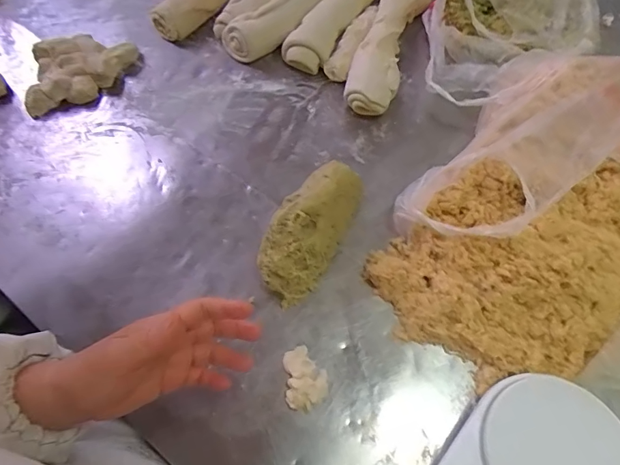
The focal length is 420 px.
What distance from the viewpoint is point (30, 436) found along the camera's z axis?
0.319m

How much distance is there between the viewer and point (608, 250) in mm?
438

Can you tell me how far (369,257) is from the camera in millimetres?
515

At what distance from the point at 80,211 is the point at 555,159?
56.9 cm

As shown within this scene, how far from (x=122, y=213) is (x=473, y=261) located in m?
0.432

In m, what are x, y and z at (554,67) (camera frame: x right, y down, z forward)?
(0.299, -0.202, 0.517)

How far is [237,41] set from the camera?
638 millimetres

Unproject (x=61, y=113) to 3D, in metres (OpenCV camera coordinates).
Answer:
(-0.371, -0.177, 0.629)

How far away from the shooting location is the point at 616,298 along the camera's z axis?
42.9 centimetres

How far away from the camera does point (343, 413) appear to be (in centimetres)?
43.7

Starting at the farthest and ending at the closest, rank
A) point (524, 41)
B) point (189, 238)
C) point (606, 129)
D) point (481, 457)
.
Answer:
point (524, 41)
point (189, 238)
point (606, 129)
point (481, 457)

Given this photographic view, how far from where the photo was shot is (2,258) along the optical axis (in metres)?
0.517

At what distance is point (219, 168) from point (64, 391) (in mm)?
341

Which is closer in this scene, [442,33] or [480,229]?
[480,229]

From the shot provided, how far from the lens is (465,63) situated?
61.3 cm

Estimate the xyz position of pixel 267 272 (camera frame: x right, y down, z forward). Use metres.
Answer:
(-0.048, 0.045, 0.474)

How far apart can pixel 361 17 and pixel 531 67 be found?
284 mm

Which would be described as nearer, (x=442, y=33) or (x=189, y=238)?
(x=189, y=238)

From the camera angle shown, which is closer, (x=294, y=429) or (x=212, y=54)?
(x=294, y=429)

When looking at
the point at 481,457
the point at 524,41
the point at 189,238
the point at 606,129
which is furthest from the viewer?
the point at 524,41

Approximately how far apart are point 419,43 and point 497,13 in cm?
12.0

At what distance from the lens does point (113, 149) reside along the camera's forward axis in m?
0.592

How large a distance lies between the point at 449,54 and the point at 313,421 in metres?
0.540
